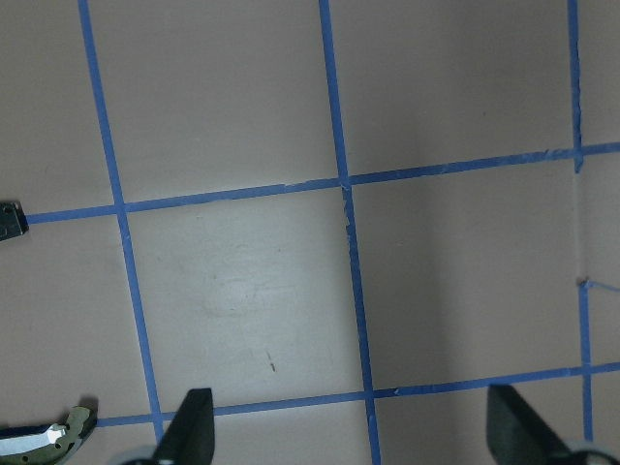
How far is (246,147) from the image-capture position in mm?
464

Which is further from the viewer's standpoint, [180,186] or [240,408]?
[240,408]

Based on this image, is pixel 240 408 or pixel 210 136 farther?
pixel 240 408

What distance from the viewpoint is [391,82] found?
454mm

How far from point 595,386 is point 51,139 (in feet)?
2.120

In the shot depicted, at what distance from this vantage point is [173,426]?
0.119 m

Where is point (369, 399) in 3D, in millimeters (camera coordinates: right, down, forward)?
(62, 189, 503)

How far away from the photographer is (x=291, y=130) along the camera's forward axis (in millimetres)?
461

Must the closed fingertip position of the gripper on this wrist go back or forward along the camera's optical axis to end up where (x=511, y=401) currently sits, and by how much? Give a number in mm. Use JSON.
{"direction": "back", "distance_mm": 30}

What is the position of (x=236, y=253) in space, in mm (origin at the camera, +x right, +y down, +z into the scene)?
(-83, 23, 481)

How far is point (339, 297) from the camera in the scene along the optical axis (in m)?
0.487

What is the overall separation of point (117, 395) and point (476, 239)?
43.3 centimetres

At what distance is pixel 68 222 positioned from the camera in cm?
47.7

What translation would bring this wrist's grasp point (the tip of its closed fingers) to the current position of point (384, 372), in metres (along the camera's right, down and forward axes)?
(0.066, 0.098, 0.339)

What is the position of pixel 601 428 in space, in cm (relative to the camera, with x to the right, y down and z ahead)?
(32.6, 22.4, 50.6)

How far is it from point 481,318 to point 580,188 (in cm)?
17.1

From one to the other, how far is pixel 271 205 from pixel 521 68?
0.290 m

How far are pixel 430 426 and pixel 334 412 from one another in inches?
4.34

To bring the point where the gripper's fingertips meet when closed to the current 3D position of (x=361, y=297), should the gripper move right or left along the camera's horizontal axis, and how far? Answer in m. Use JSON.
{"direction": "right", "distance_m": 0.040}

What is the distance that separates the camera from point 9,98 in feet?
1.503

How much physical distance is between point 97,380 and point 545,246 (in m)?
0.514

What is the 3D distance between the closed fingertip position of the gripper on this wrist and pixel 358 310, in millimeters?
332

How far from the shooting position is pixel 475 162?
18.32 inches

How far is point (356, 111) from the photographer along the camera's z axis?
458mm

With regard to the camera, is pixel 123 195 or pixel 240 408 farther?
pixel 240 408
